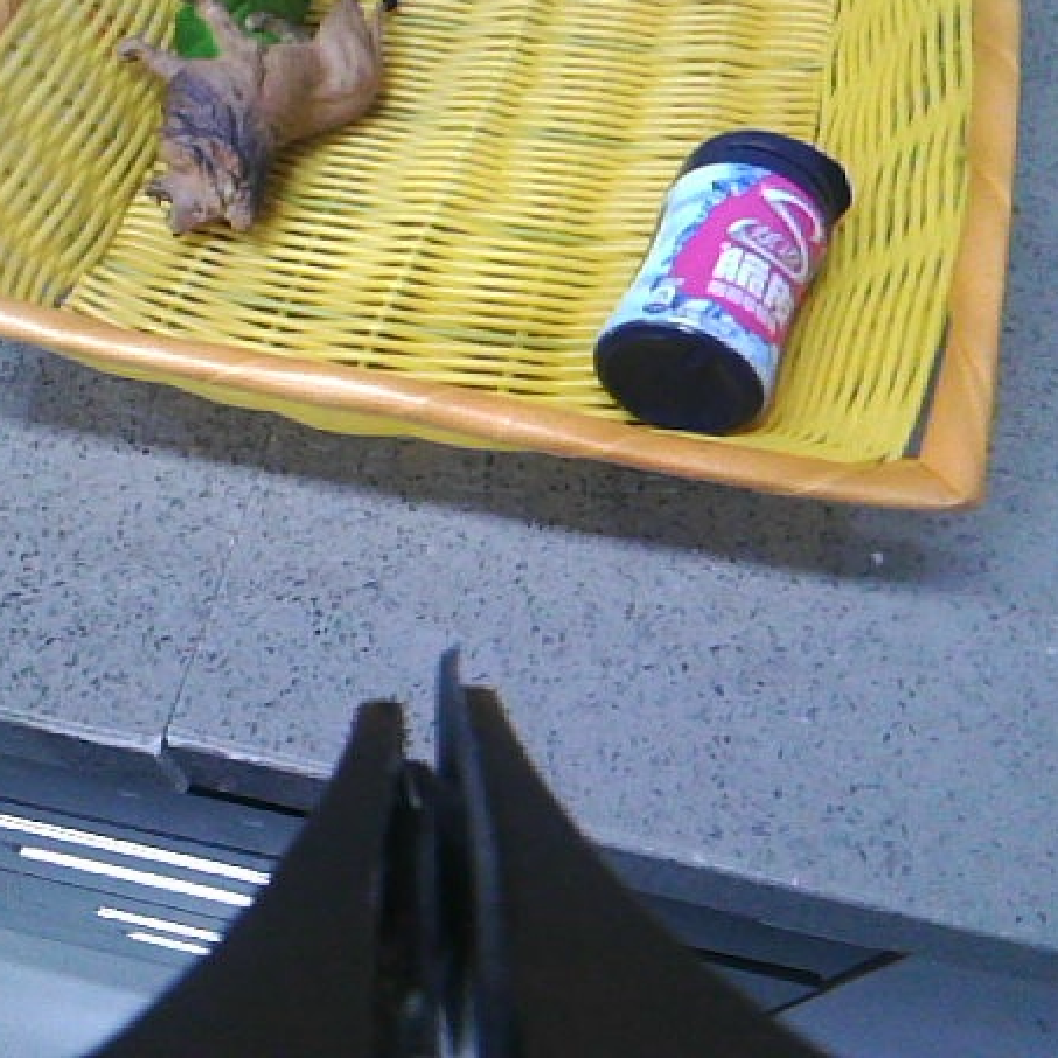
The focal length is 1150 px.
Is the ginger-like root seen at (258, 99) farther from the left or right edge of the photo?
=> right
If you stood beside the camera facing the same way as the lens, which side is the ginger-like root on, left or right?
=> left
